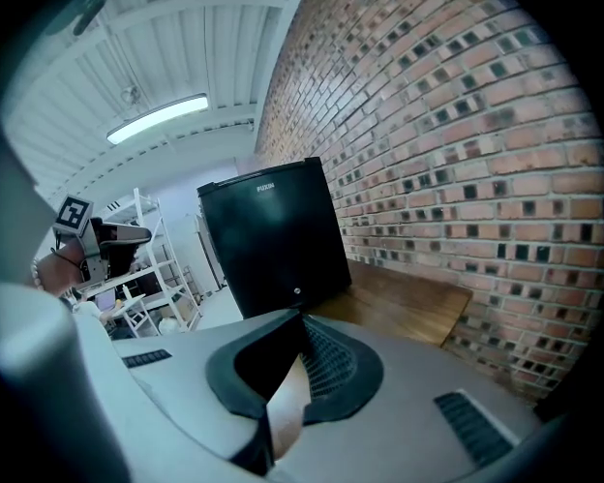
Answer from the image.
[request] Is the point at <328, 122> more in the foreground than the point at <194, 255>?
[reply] Yep.
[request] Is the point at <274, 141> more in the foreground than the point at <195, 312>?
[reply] Yep.
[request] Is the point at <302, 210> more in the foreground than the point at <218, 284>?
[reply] Yep.
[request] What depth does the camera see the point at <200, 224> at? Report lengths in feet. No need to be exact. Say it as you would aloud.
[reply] Ten feet.
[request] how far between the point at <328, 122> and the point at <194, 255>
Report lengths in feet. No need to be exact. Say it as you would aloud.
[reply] Eleven feet.
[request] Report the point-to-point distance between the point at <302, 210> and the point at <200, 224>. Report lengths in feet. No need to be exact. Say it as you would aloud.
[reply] Eleven feet.
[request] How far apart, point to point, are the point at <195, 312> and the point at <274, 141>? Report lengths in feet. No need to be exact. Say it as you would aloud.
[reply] Nine feet.
